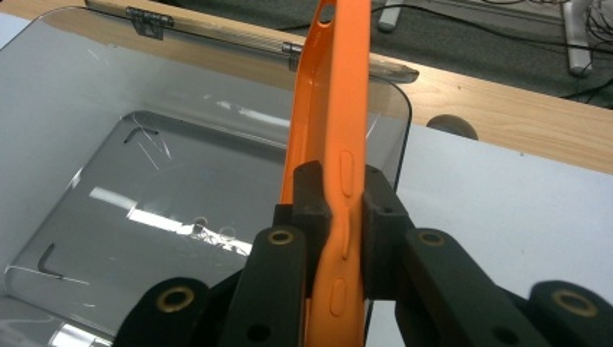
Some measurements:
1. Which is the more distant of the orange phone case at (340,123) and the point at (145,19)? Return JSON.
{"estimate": "point at (145,19)"}
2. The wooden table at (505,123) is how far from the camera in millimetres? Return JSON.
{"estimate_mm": 310}
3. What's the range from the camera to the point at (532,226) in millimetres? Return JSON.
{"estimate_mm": 237}
